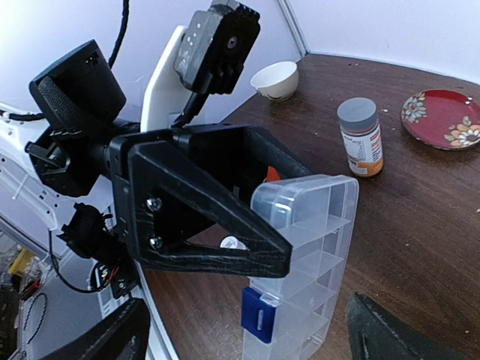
<question>Euclidean distance, fingertips → the grey cap?
A: 10.7 in
B: 7.6 in</question>
<answer>A</answer>
<question>How big is the sideways gap from the hand to the blue latch, and which way, in inches?</question>
<answer>0.2 in right</answer>
<question>Looking at this photo, what's the depth of the blue latch?
A: 2.0 in
B: 17.9 in
C: 8.6 in
D: 4.1 in</question>
<answer>D</answer>
